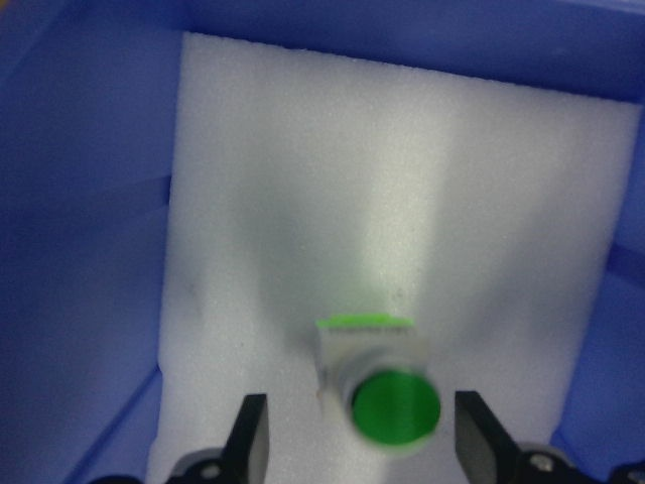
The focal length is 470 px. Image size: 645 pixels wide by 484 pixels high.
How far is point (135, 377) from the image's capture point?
0.641 feet

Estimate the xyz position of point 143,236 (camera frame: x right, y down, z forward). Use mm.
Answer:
(-72, -2, 184)

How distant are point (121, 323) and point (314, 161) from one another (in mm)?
100

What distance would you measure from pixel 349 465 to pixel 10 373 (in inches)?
6.53

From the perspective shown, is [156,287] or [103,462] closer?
[103,462]

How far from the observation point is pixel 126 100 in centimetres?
15.6

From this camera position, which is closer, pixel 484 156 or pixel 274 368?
pixel 484 156

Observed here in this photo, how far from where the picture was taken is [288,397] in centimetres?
22.5

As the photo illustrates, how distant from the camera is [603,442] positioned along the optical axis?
19.6 centimetres

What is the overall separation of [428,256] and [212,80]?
0.120m

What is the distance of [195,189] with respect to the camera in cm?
20.3

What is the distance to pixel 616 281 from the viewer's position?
201 millimetres

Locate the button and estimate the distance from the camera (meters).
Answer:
[380, 378], 0.164 meters

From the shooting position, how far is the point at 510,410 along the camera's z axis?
225 mm

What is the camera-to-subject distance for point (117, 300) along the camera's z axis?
171 mm

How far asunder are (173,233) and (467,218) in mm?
130

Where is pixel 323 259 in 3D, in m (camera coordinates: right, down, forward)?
(-0.002, 0.008, 0.210)

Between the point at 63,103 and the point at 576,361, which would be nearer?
the point at 63,103
